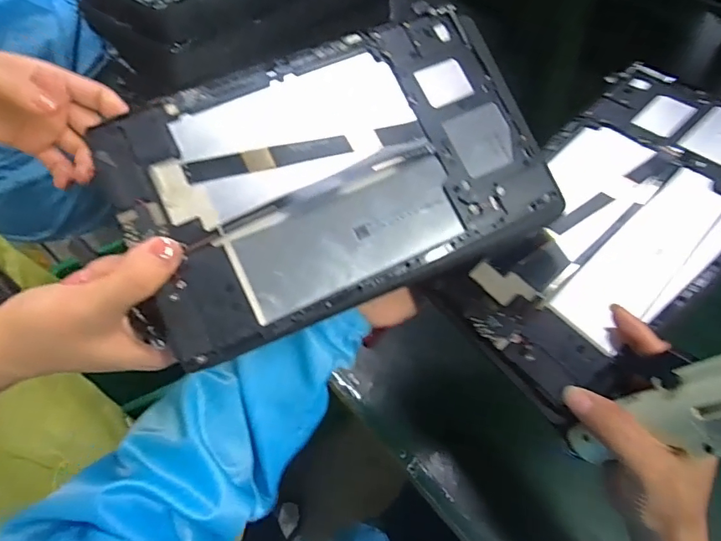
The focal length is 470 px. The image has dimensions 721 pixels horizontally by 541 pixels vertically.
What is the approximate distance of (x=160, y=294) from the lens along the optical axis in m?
0.261

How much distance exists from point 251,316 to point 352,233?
0.241ft

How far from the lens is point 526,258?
1.094 ft

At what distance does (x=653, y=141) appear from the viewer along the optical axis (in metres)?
0.327

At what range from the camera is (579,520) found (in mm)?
386

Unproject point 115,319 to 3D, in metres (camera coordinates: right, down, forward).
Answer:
(-0.128, 0.026, 0.261)

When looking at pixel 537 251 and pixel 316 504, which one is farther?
pixel 316 504

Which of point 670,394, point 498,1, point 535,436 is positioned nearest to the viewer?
point 670,394

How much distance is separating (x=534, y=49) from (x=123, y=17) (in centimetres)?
109.5

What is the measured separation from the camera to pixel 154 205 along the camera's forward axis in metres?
0.271

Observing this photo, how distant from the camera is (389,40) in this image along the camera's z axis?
30.4cm

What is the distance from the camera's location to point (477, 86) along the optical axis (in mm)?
305

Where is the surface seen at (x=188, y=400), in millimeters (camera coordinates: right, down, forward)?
(-115, 88, 331)

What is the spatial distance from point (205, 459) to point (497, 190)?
0.833 ft

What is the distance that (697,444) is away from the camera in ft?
0.741

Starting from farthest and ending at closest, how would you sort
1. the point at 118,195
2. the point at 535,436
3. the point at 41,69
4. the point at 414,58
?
the point at 535,436
the point at 41,69
the point at 414,58
the point at 118,195

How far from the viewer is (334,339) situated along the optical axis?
13.79 inches

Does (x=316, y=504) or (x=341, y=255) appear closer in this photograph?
(x=341, y=255)

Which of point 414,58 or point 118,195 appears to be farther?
point 414,58

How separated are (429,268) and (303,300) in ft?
0.246

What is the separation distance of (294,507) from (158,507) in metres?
0.806

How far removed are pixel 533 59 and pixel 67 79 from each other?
114.3 centimetres

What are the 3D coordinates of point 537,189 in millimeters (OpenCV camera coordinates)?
(111, -51, 289)
